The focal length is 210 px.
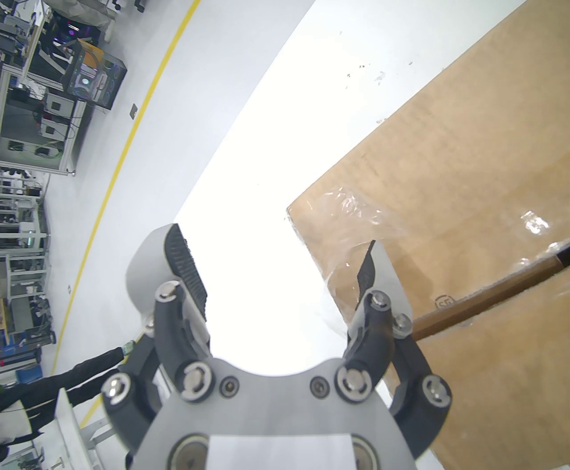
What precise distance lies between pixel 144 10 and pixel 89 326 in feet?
11.537

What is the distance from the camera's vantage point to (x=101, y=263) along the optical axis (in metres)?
2.218

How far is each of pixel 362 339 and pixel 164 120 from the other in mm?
2012

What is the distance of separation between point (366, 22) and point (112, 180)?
252.8 cm

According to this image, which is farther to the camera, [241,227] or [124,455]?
[124,455]

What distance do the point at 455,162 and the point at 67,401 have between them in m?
2.093

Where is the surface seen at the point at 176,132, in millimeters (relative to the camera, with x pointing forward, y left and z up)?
(1532, 744, 761)

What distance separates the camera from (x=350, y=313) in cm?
14.4

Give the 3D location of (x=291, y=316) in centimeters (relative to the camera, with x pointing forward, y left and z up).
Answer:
(37.4, -2.4, -14.1)

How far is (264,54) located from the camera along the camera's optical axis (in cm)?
114.0

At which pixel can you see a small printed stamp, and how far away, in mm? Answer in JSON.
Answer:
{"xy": [442, 302], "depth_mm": 118}

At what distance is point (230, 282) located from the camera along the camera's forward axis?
445mm

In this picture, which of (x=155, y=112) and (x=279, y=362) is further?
(x=155, y=112)

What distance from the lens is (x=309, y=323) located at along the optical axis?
35.6 centimetres

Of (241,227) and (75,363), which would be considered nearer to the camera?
(241,227)

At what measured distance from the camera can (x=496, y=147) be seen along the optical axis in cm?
10.9

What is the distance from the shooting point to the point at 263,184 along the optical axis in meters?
0.398

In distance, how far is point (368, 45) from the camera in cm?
29.6
